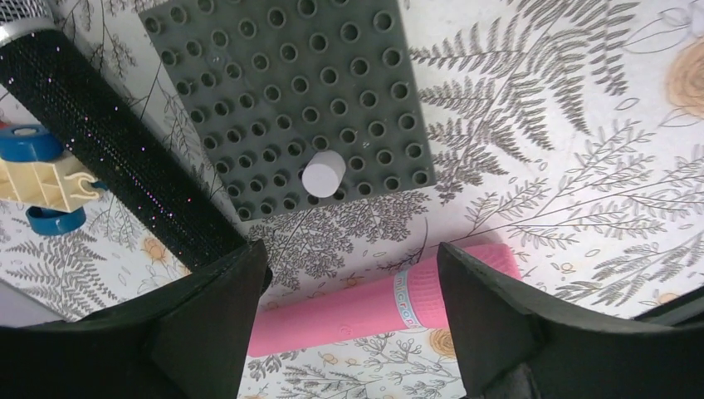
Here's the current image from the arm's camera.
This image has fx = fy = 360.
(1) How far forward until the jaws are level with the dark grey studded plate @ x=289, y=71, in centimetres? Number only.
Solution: 8.6
